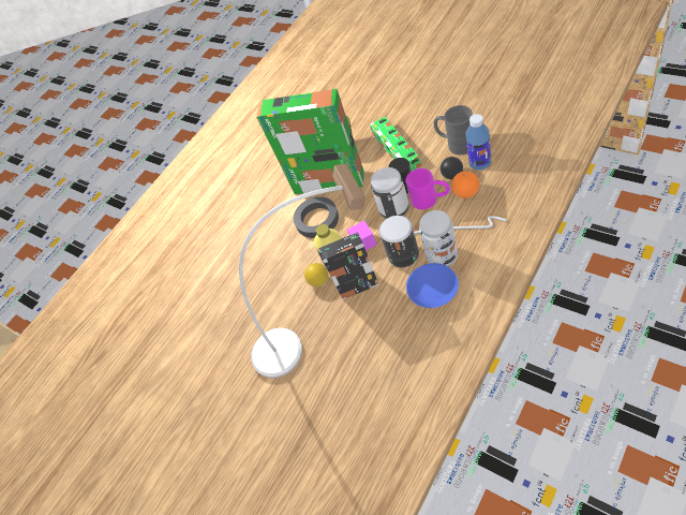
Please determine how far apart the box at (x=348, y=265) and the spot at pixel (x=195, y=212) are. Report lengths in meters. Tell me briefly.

0.59 m or so.

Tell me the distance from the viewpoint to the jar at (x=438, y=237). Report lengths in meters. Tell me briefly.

Depth: 1.23 m.

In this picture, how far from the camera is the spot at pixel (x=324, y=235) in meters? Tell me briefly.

It's 1.30 m away.

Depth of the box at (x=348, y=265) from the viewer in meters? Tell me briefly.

About 1.25 m.

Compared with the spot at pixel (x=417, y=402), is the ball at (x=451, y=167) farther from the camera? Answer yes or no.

Yes.

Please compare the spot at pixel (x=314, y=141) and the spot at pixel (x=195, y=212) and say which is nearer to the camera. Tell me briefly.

The spot at pixel (x=314, y=141) sits closer.

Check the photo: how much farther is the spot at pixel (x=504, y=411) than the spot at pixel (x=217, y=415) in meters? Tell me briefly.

It's 0.46 m deeper.

